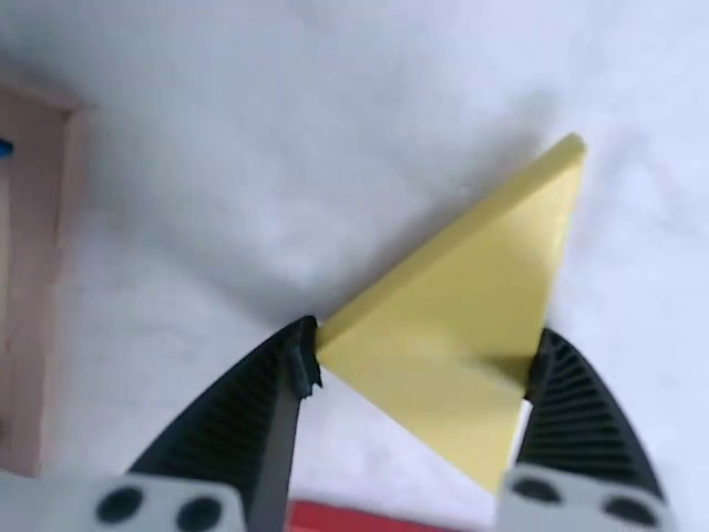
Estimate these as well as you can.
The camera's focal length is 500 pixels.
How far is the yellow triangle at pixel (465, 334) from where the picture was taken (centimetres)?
That's 11.6 cm.

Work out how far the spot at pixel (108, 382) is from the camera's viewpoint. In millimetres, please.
Close to 141 mm.

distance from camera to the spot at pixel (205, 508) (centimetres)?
Estimated at 7.3 cm.

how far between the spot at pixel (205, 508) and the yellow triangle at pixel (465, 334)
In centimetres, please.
Roughly 6.6 cm.

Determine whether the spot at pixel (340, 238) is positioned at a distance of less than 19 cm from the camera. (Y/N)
Y

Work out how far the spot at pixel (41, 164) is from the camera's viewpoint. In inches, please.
Its depth is about 4.1 in.

